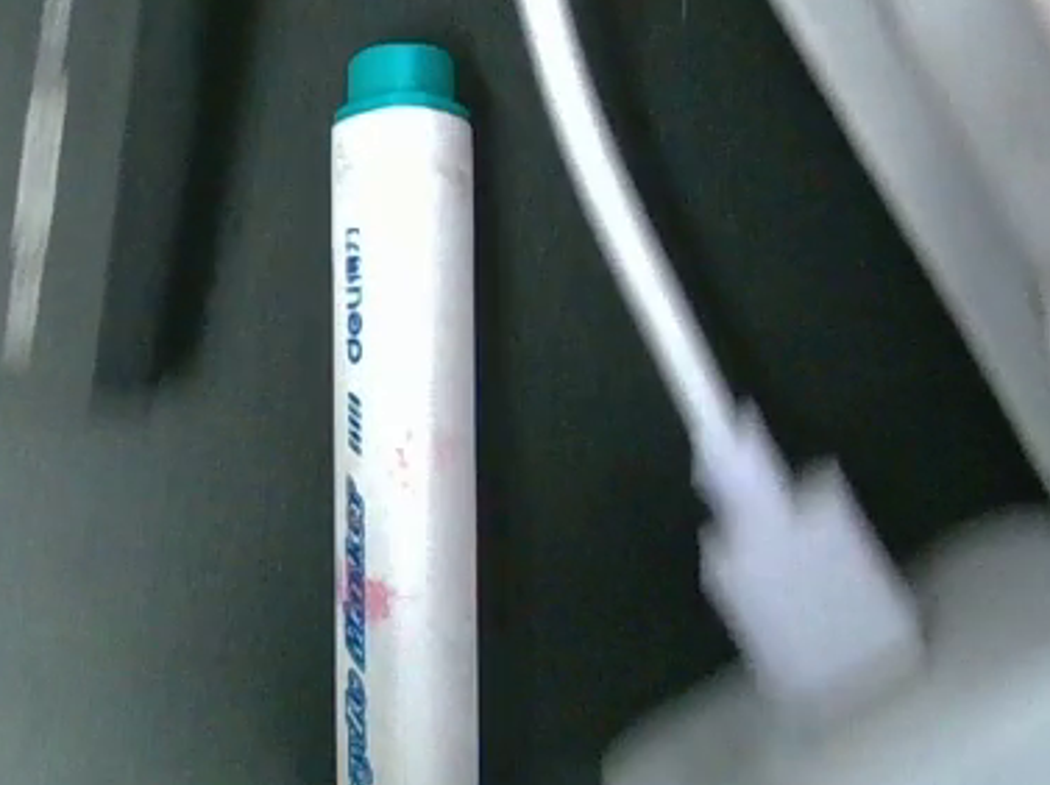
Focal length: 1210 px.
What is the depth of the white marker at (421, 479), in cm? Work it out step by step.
Actual span ~ 1.2 cm
Endpoints: (334, 480), (473, 479)
Span in pixels = sqrt((473 - 334)**2 + (480 - 479)**2) = 139 px
Depth = focal length * actual span / span in pixels = 1210 * 1.2 / 139 = 10.4 cm
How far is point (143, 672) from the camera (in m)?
0.116
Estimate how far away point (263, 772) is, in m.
0.116
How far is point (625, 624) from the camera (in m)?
0.118
